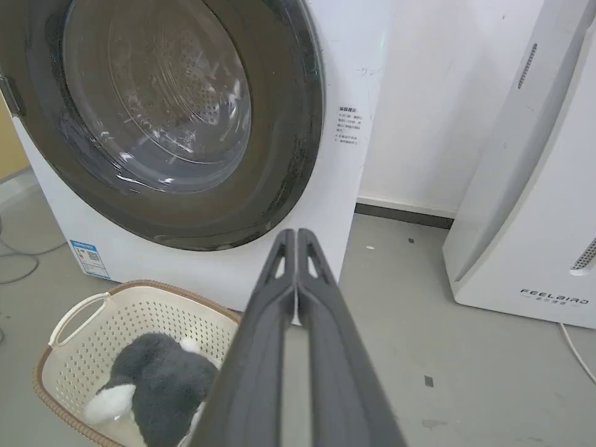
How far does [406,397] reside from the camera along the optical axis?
0.590 metres

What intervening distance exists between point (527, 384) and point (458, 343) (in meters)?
0.143

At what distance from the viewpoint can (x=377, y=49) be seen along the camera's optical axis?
0.333 meters

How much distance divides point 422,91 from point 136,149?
705mm

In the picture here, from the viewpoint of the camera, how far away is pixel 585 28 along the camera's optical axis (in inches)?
16.30

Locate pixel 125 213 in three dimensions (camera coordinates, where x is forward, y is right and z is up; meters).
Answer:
(0.523, -0.300, 0.017)

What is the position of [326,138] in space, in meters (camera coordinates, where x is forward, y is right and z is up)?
(0.403, 0.037, 0.113)

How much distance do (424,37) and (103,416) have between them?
1000 mm

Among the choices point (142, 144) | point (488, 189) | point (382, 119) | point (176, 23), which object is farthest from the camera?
point (382, 119)

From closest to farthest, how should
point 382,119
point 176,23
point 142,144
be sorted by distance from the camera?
point 176,23, point 142,144, point 382,119

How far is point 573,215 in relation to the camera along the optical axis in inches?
21.50

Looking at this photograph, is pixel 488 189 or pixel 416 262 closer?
pixel 488 189

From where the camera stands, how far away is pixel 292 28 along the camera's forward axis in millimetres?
302

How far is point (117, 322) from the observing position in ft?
1.862

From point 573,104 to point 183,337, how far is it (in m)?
0.782

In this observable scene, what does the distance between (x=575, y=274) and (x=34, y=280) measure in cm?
124.9

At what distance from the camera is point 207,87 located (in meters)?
0.441

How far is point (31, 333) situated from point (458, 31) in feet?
3.889

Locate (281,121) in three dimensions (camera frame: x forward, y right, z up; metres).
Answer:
(0.369, -0.020, 0.124)

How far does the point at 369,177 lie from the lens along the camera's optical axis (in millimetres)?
976

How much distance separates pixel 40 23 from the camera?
382 mm

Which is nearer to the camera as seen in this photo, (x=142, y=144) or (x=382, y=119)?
(x=142, y=144)

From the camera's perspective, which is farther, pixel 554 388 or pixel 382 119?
pixel 382 119
